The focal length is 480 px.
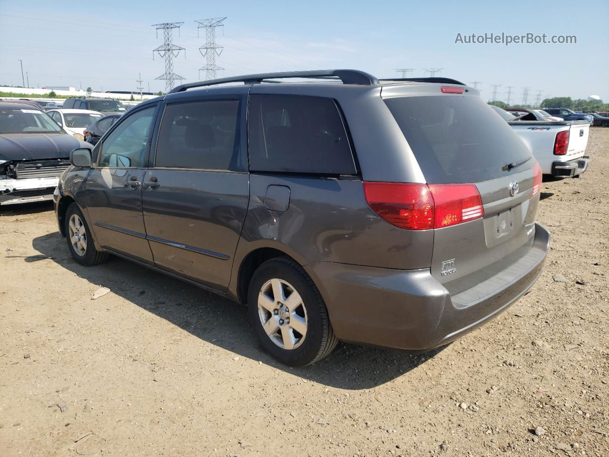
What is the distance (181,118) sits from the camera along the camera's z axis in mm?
4004

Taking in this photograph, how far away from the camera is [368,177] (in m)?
2.69

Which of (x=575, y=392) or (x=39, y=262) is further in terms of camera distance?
(x=39, y=262)

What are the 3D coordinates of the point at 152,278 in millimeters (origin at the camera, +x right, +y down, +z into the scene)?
(-1611, 528, 5086)

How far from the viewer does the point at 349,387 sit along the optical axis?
10.1 feet

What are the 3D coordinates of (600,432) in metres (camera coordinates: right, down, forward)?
(1.57, 1.08, 2.55)

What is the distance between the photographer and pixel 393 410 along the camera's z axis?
9.25 ft

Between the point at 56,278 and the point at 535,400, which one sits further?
the point at 56,278

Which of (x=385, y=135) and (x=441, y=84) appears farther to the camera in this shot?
(x=441, y=84)

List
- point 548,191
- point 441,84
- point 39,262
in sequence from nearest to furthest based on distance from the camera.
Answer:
1. point 441,84
2. point 39,262
3. point 548,191

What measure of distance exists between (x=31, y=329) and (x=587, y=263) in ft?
17.8

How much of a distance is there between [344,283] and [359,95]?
111 cm

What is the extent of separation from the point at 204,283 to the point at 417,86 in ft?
7.16

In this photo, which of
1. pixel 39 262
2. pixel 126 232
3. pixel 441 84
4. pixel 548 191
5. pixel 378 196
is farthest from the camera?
pixel 548 191

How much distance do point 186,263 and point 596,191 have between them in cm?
902

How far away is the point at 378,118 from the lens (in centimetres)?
274

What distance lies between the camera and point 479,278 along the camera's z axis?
2900 mm

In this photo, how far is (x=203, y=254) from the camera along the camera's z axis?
12.2ft

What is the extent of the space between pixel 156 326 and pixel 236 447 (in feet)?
5.47

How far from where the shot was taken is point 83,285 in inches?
190

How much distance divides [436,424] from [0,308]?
3.83 meters

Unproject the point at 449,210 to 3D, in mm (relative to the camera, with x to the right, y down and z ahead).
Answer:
(793, -98, 2619)

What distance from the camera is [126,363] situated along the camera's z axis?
336 cm
